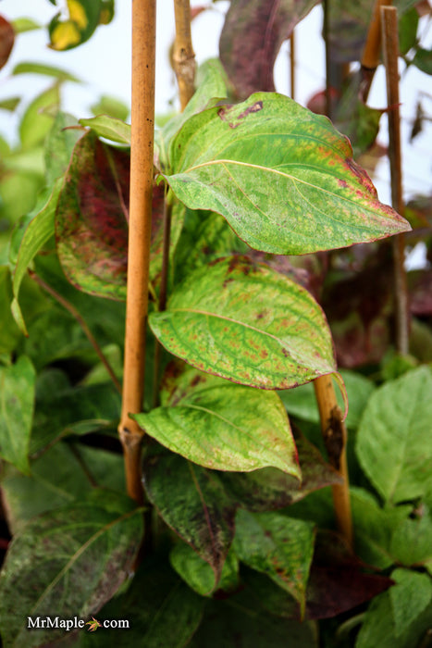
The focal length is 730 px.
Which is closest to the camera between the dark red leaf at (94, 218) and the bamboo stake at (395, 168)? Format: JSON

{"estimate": "dark red leaf"}

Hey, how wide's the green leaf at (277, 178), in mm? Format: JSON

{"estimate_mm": 51}

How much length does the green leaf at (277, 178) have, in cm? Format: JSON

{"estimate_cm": 8.6}

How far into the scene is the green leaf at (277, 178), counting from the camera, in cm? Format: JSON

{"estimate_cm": 25.6}

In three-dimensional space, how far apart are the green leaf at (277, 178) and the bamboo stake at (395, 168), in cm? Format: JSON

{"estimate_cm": 19.6}

